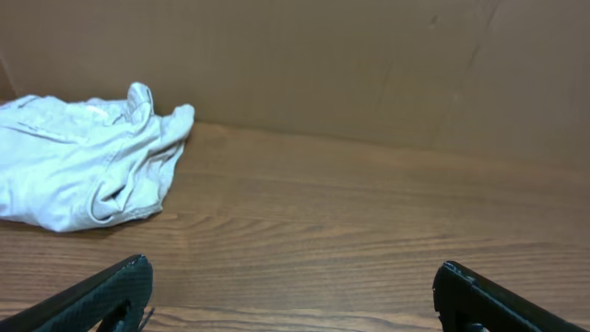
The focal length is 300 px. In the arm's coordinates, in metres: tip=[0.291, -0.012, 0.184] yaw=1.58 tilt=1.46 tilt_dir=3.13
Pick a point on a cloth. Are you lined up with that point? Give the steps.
Cloth: at (90, 152)
Where the gripper would land, going straight down: below the image
Offset right in the image ≈ -0.238 m
Offset up in the image ≈ 0.260 m
Image right, in the arm's axes = (cos(yaw), sin(yaw)) = (cos(1.58), sin(1.58)) = (-0.009, 1.000)
Image up, in the arm's axes = (-sin(yaw), cos(yaw)) = (-1.000, -0.009)
Move = offset right × image right + offset up × image up = -0.238 × (-0.009, 1.000) + 0.260 × (-1.000, -0.009) = (-0.258, -0.240) m
Goal = tip + move = (0.291, -0.012) + (-0.258, -0.240) = (0.033, -0.252) m
Distance to move = √((-0.258)² + (-0.240)²) = 0.352 m
Lined up (within 0.02 m)? 0.352 ≥ 0.02, so no
